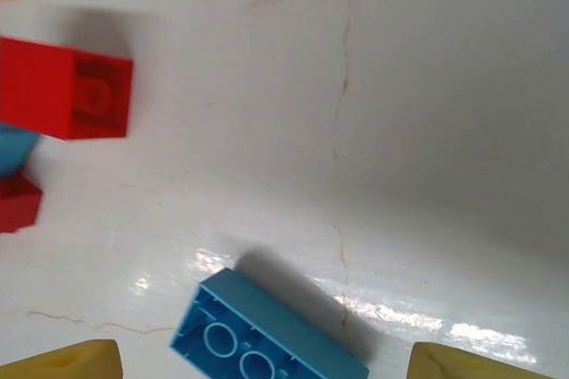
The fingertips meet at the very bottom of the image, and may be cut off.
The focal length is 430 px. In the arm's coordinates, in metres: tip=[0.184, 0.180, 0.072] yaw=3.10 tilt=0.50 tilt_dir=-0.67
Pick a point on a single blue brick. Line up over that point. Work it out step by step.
Single blue brick: at (269, 376)
Spot straight below the gripper: (337, 274)
Offset right in the image ≈ -0.018 m
Offset up in the image ≈ -0.033 m
Image right, in the arm's axes = (cos(yaw), sin(yaw)) = (cos(3.10), sin(3.10)) = (-0.999, 0.042)
Image up, in the arm's axes = (-sin(yaw), cos(yaw)) = (-0.042, -0.999)
Move = offset right * image right + offset up * image up = -0.018 * (-0.999, 0.042) + (-0.033) * (-0.042, -0.999) = (0.019, 0.032) m
Goal = tip + move = (0.184, 0.180) + (0.019, 0.032) = (0.203, 0.212) m
Length of the move = sqrt(0.019^2 + 0.032^2) = 0.037 m
Lined up before moving (within 0.02 m)? 0.037 >= 0.02, so no
